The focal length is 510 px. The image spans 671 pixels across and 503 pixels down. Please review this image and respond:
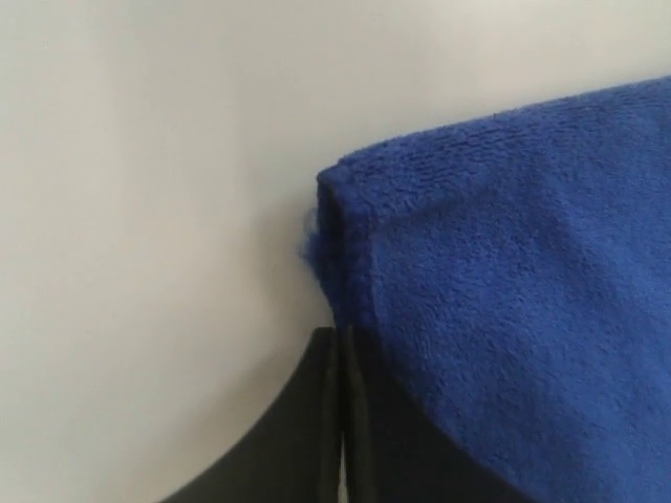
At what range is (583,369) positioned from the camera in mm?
150

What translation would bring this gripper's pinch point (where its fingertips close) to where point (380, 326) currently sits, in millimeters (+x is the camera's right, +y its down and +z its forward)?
(10, -8, 5)

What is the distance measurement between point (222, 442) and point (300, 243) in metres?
0.052

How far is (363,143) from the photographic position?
14.0cm

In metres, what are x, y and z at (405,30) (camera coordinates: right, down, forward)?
(0.020, -0.055, 0.144)

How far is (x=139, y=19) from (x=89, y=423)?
9.2 cm

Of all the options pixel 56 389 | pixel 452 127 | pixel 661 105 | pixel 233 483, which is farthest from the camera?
pixel 661 105

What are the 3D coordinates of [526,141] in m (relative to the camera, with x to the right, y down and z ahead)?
(0.053, -0.024, 0.143)

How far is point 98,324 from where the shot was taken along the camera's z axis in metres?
0.116

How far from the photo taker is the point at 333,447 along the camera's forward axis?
0.245ft

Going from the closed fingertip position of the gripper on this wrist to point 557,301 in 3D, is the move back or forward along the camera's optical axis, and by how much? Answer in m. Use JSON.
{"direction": "forward", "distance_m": 0.028}

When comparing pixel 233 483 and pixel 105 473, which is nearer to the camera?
pixel 233 483

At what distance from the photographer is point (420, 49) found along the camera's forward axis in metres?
0.146

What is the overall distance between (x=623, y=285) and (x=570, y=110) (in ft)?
0.180

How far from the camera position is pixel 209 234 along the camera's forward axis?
12.5 centimetres

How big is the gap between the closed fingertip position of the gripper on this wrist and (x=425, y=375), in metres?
0.024

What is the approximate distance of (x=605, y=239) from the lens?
0.155 metres

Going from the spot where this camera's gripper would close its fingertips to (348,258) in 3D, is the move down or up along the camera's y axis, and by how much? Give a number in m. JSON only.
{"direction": "up", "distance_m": 0.025}

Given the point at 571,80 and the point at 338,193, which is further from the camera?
the point at 571,80

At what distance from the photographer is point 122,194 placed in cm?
11.8

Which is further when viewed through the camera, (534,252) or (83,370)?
(534,252)

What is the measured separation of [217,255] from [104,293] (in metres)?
0.026

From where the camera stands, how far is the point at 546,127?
0.146 m

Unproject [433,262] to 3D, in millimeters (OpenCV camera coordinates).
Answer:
(26, 9, 132)

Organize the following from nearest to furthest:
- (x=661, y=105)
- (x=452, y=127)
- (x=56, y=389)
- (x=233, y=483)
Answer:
(x=233, y=483), (x=56, y=389), (x=452, y=127), (x=661, y=105)

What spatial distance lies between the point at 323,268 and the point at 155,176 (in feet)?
0.149
